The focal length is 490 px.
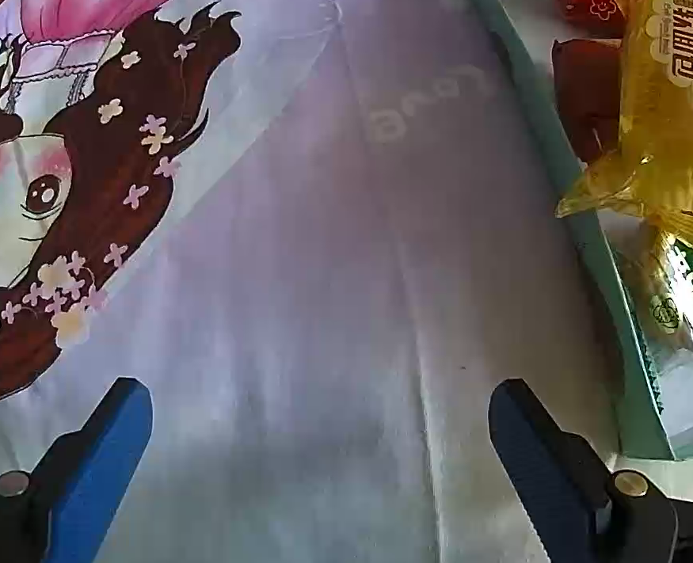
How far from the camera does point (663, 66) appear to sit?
97 millimetres

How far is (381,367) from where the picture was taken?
0.151 metres

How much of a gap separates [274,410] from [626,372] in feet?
0.361

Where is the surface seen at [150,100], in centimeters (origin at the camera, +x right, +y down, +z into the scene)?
(-8.4, -7.8, 18.7)

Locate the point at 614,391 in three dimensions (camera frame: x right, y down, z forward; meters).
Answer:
(0.089, 0.037, 0.141)

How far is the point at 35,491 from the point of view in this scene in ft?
0.220

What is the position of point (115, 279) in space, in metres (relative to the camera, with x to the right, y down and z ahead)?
(-0.085, 0.000, 0.165)

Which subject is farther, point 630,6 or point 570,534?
point 630,6

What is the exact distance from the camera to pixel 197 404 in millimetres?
150

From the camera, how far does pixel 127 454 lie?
96mm

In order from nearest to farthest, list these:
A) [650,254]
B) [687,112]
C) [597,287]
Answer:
1. [687,112]
2. [650,254]
3. [597,287]

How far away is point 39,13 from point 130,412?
250mm

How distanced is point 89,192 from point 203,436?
0.354ft

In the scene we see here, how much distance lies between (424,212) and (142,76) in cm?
14.0

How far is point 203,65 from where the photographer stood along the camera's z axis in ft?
0.625

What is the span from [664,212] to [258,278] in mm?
129

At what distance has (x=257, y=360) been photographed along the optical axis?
15.4cm

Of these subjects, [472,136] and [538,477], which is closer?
[538,477]

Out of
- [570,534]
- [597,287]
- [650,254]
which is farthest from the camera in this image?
[597,287]

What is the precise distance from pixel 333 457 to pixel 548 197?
11.6 centimetres

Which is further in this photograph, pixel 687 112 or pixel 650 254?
pixel 650 254

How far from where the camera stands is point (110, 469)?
86 millimetres

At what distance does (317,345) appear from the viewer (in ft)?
0.506
